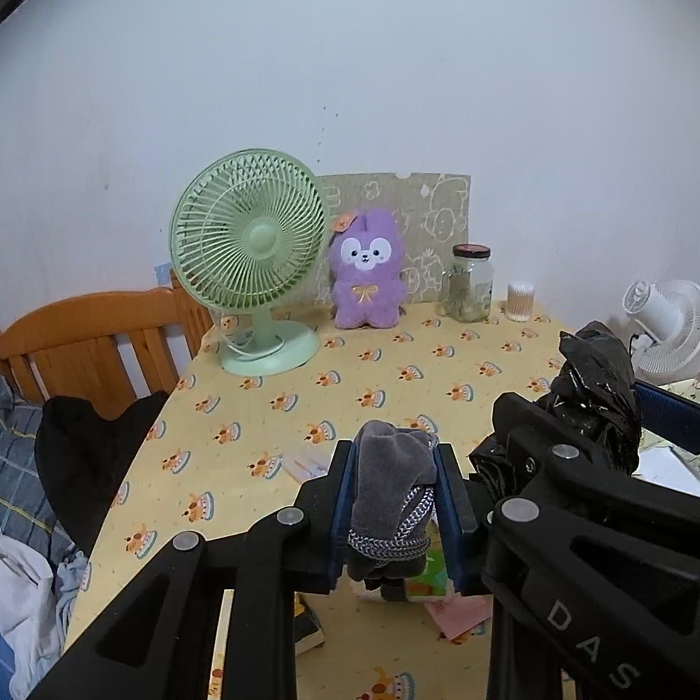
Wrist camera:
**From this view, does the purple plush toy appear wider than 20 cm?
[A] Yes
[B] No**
[B]

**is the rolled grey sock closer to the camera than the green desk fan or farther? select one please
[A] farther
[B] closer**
[B]

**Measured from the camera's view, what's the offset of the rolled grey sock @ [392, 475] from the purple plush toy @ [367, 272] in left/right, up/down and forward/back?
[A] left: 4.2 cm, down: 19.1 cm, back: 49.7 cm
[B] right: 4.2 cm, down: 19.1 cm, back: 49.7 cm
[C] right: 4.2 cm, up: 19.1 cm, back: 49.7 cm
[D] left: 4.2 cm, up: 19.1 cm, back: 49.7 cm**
[B]

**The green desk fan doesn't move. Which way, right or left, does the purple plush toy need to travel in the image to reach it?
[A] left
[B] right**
[A]

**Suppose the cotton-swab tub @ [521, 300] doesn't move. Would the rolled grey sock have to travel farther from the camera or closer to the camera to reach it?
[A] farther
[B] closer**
[A]

